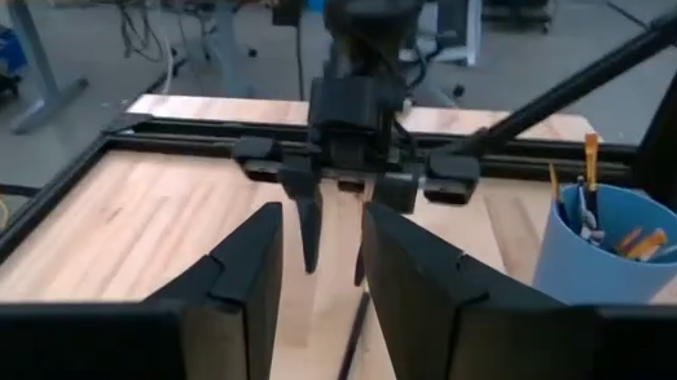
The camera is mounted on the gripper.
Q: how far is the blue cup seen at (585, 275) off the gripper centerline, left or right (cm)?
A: Probably 20.3 centimetres to the right.
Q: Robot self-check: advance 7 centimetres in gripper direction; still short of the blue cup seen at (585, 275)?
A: yes
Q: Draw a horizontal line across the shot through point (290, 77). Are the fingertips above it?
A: No.
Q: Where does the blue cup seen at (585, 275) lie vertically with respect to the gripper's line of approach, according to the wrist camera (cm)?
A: 12.9 centimetres down.
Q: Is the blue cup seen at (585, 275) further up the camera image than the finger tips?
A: No.
